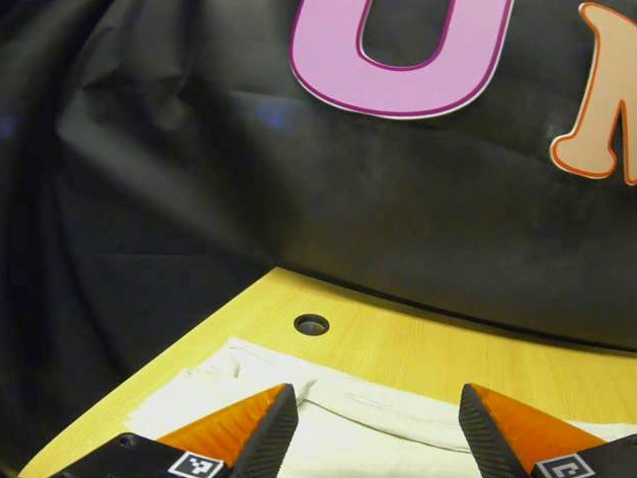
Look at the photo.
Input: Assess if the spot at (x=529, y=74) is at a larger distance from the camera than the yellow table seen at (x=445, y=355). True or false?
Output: false
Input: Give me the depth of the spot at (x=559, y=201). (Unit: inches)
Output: 11.1 in
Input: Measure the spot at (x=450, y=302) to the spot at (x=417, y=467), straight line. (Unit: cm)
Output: 26.1 cm
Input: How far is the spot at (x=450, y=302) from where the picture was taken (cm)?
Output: 41.0 cm
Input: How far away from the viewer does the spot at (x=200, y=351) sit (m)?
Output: 0.348 m
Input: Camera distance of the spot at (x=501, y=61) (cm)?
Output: 23.9 cm
